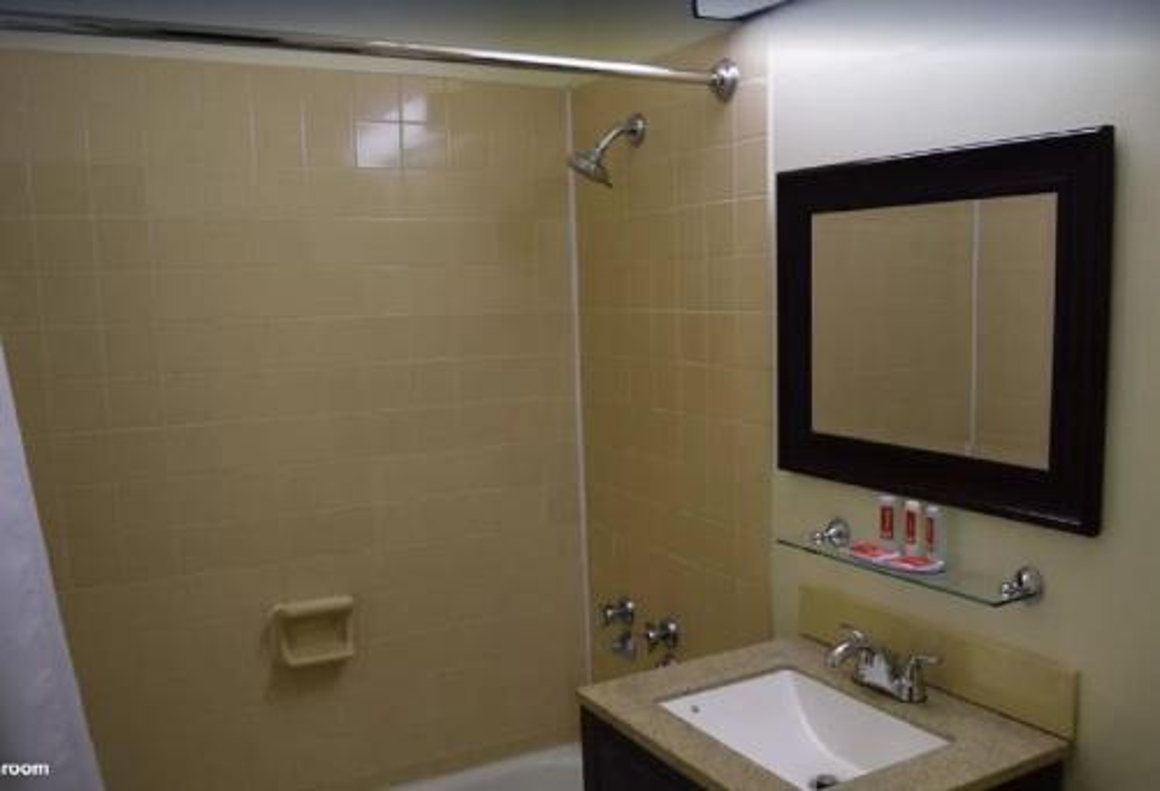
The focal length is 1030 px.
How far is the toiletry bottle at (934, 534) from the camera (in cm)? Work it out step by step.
Edges: (934, 505), (934, 562)
True size ≈ 10.0 cm
Apparent size = 562 - 505 = 57 px
Depth = focal length * true size / apparent size = 1030 * 10.0 / 57 = 180.7 cm
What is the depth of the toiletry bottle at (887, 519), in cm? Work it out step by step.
Edges: (889, 495), (887, 550)
True size ≈ 10.1 cm
Apparent size = sqrt((889 - 887)^2 + (550 - 495)^2) = 55 px
Depth = focal length * true size / apparent size = 1030 * 10.1 / 55 = 189.1 cm
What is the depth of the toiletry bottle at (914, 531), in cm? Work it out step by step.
Edges: (914, 500), (913, 555)
True size ≈ 9.8 cm
Apparent size = sqrt((914 - 913)^2 + (555 - 500)^2) = 55 px
Depth = focal length * true size / apparent size = 1030 * 9.8 / 55 = 183.5 cm
